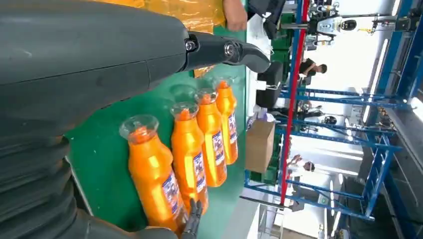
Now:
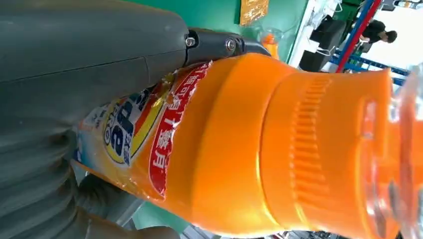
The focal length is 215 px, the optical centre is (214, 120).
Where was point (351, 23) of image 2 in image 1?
[288, 64]
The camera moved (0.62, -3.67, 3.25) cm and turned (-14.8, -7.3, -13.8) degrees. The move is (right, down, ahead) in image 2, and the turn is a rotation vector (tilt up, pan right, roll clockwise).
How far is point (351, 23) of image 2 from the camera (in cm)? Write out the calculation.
Match in image 1: (288, 64)
Lens distortion: small
With the camera's turn undone = (288, 64) rotated by (14.8, 7.3, 13.8) degrees = (350, 21)
Shift in y = 21 - 23 = -2 px, too small to triangulate
Depth: about 206.1 cm
